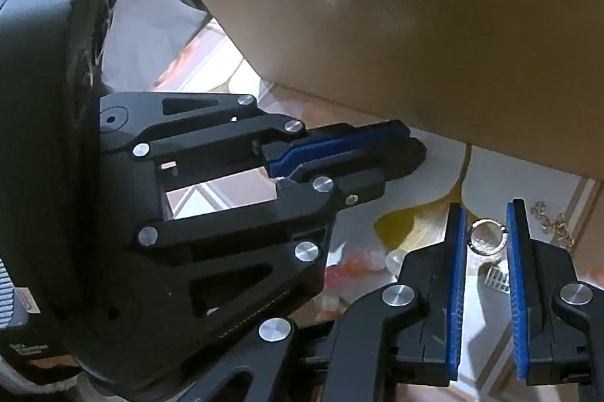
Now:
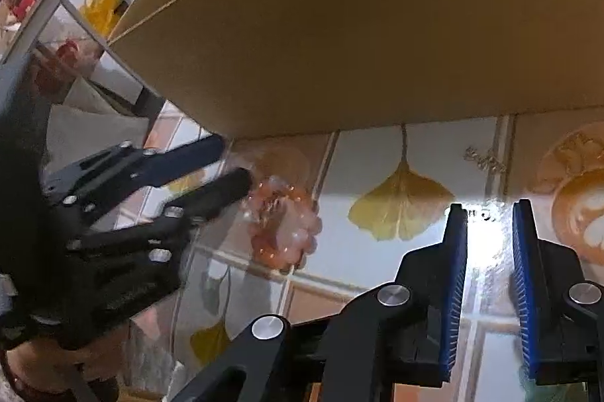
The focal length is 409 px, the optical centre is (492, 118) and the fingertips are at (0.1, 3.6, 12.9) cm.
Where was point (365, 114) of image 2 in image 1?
[428, 114]
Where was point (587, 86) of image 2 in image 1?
out of view
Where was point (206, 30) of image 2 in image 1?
out of view
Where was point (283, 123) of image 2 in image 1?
[333, 88]
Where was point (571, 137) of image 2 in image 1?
out of view
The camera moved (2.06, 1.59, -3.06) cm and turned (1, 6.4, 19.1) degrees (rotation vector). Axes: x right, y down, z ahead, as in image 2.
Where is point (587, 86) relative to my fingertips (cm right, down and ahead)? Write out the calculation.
Same point in image 1: out of view, so can't triangulate
Estimated depth ≈ 15.9 cm
Right of the camera = (x − centre x) × depth / focal length = (587 − 492) × 15.9 / 409 = 3.7 cm
Down from the camera = (y − centre y) × depth / focal length = (86 − 118) × 15.9 / 409 = -1.2 cm
From the fingertips = (right, down, depth) − fingertips = (3.7, -1.2, 15.9) − (0.1, 3.6, 12.9) = (3.6, -4.8, 3.0) cm
Between the fingers? no
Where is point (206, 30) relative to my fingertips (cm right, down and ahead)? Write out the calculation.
Same point in image 1: out of view, so can't triangulate
Estimated depth ≈ 13.9 cm
Right of the camera ≈ -12.1 cm
Down from the camera ≈ -3.7 cm
From the fingertips = (right, down, depth) − fingertips = (-12.1, -3.7, 13.9) − (0.1, 3.6, 12.9) = (-12.2, -7.3, 1.0) cm
Between the fingers? no
